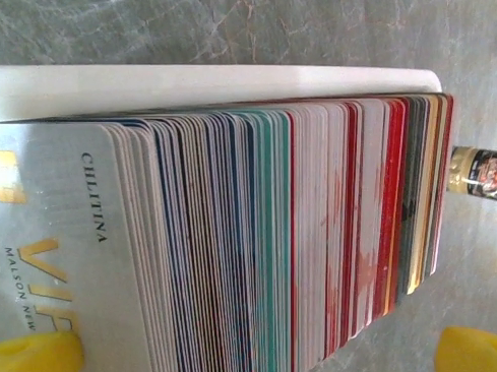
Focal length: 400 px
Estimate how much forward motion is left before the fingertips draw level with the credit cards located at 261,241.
1.8 centimetres.
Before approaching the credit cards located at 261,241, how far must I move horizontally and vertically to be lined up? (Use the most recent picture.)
Right: 0.1 centimetres, up: 1.7 centimetres.
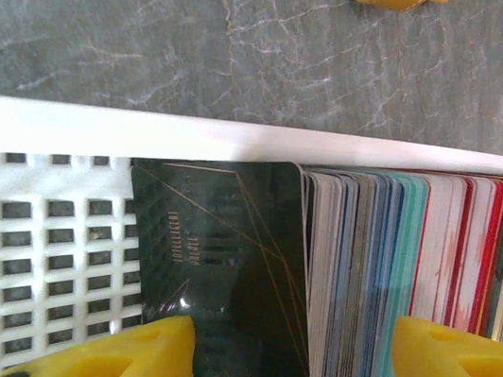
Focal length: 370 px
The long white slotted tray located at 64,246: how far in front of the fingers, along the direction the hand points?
1.5 centimetres.
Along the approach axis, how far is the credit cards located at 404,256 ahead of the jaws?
2.5 centimetres.
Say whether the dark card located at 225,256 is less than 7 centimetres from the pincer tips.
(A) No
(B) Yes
B
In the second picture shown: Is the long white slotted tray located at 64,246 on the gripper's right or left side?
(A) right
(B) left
B
